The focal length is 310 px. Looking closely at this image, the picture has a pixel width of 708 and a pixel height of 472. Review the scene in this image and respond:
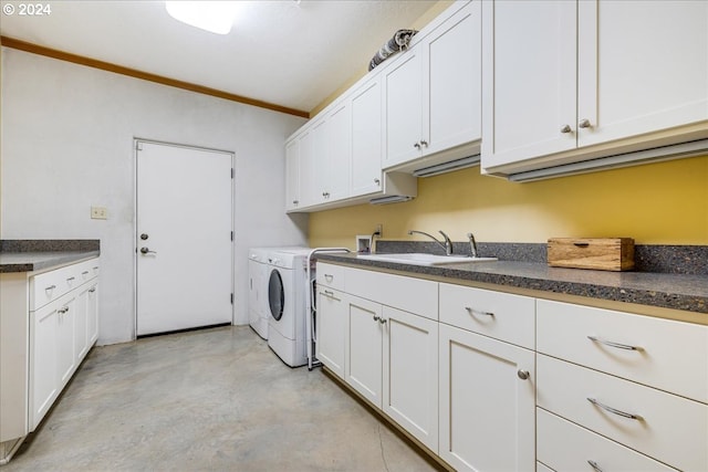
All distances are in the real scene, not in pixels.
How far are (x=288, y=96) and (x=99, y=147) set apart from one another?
1.88m

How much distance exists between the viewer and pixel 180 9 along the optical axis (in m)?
1.97

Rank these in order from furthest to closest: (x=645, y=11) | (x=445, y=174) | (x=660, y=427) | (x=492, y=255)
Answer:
(x=445, y=174) > (x=492, y=255) > (x=645, y=11) > (x=660, y=427)

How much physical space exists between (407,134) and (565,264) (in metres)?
1.08

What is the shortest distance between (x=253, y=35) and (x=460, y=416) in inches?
111

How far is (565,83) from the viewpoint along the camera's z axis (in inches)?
44.5

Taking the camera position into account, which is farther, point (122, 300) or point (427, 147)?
point (122, 300)

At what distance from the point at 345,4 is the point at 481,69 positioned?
1238mm

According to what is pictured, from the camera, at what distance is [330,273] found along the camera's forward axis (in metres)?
2.08

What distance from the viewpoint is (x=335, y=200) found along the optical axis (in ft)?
8.82

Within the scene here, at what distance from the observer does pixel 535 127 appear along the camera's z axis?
123cm

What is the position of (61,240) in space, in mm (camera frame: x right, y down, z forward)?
(-2524, 38, 2676)

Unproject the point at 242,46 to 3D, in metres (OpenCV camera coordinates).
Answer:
(-0.92, -1.56, 2.56)

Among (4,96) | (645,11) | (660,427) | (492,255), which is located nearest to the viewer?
(660,427)

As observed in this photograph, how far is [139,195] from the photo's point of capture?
9.85ft

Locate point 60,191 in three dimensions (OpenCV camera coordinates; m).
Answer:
(-2.54, -0.38, 2.68)

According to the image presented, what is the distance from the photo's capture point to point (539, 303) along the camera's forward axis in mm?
933

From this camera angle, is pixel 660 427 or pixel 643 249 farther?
pixel 643 249

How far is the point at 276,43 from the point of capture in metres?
2.53

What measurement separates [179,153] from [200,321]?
1765mm

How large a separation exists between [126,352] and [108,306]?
485 mm

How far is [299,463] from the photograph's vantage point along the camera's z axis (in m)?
1.38

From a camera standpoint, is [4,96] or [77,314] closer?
[77,314]
